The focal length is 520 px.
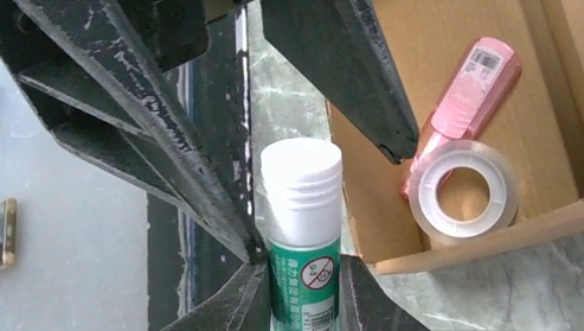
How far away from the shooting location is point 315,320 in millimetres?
136

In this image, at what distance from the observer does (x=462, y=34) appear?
0.865 ft

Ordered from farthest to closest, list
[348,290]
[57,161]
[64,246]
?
[57,161], [64,246], [348,290]

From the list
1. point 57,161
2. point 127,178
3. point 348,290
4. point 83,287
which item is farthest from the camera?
point 57,161

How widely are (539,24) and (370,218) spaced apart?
121mm

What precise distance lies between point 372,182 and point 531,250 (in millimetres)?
80

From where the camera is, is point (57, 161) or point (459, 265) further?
point (57, 161)

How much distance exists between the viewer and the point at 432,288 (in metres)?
0.250

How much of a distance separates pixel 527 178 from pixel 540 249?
0.108 feet

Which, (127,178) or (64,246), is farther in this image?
(64,246)

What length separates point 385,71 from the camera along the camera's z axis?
0.450 ft

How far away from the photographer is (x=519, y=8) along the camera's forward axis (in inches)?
9.68

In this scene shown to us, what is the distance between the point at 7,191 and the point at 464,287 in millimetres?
578

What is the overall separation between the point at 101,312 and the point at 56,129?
33.1 centimetres

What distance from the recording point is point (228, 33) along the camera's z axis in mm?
399

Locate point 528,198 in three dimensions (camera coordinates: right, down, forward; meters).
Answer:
(0.108, 0.015, 0.226)

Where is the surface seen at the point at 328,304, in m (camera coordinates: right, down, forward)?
(0.010, 0.037, 0.135)

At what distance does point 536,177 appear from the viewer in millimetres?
226

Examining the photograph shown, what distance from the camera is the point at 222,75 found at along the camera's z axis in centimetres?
39.6

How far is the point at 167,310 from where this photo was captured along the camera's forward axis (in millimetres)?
381

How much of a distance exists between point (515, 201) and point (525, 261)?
1.10 inches

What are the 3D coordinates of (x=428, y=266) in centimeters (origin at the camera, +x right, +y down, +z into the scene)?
(5.8, 4.3, 21.3)

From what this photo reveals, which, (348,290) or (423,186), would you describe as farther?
(423,186)
